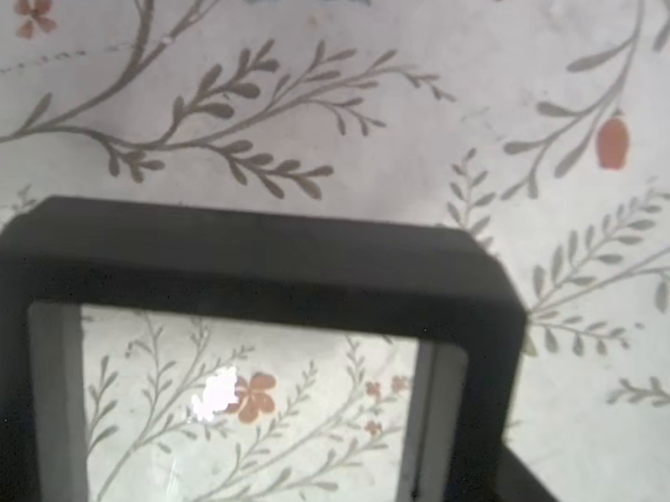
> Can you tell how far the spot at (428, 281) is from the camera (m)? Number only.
0.073
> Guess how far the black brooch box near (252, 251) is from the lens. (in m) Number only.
0.073
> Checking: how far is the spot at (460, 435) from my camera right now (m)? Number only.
0.081
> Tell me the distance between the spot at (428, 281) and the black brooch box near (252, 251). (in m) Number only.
0.022
